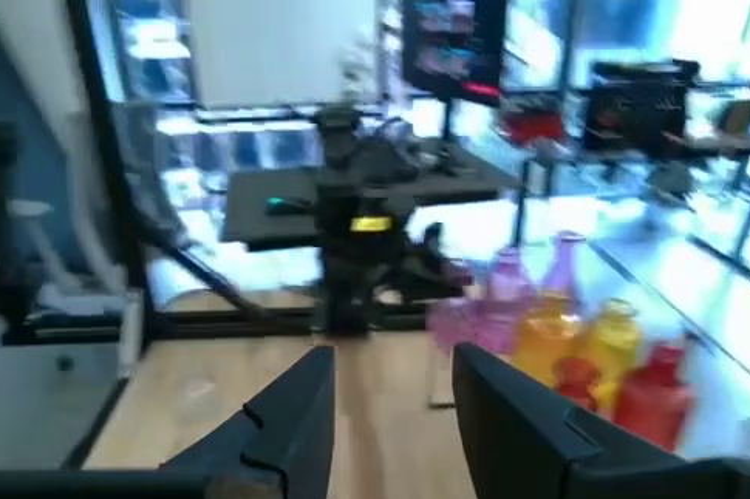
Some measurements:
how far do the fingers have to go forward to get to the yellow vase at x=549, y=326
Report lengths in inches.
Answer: Roughly 13.9 in ahead of the tips.
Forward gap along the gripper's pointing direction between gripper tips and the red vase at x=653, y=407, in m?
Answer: 0.257 m or so.
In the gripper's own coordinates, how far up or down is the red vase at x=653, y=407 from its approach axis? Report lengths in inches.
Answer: For the arm to point straight at the red vase at x=653, y=407, its up/down shift in gripper coordinates is 7.5 in down.
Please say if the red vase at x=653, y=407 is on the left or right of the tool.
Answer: From what I can see, right.
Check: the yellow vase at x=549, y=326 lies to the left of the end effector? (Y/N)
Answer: N
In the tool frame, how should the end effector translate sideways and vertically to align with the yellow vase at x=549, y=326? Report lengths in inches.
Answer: You'd move 7.4 in to the right and 6.4 in down.
